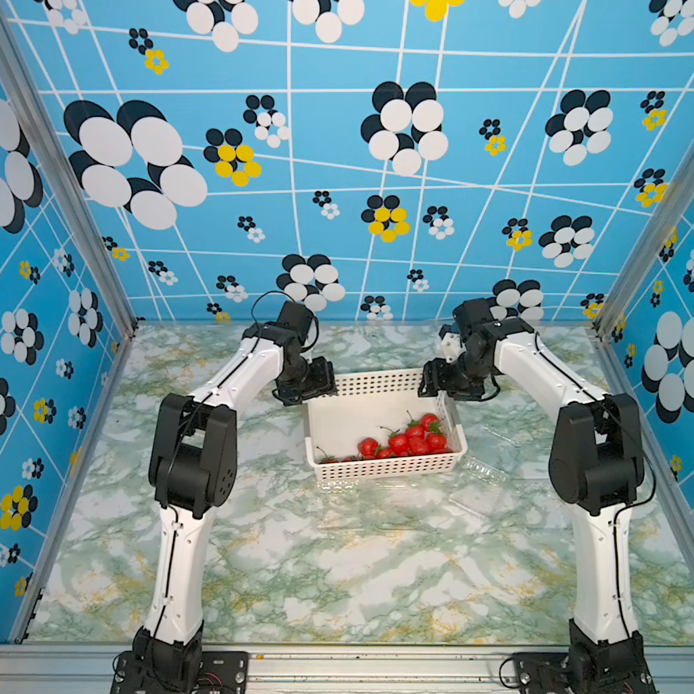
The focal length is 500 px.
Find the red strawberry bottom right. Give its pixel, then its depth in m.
(436, 443), 0.985 m
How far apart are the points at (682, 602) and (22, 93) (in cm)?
137.8
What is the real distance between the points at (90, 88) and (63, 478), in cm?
72.9
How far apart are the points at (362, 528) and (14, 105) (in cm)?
93.8
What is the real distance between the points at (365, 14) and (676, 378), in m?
0.895
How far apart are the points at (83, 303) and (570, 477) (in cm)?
99.2
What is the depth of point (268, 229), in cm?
107.4
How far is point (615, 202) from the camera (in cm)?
101.2
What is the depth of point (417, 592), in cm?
83.7
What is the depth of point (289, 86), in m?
0.854
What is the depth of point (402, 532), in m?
0.900
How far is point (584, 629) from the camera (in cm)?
66.0
